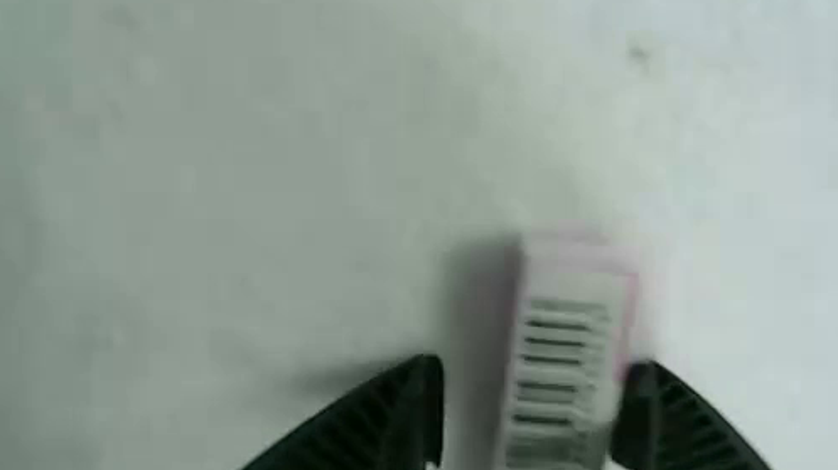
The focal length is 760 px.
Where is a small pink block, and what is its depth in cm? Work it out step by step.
Location: (552, 423)
Opposite edges: (499, 423), (609, 438)
Apparent size = √((609 - 499)² + (438 - 423)²) = 111 px
True size ≈ 1.9 cm
Distance = focal length · true size / apparent size = 760 · 1.9 / 111 = 13.0 cm
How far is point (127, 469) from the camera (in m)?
0.133
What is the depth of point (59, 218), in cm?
12.2
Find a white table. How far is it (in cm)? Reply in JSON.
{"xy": [191, 69], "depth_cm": 11.8}
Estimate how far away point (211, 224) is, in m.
0.124
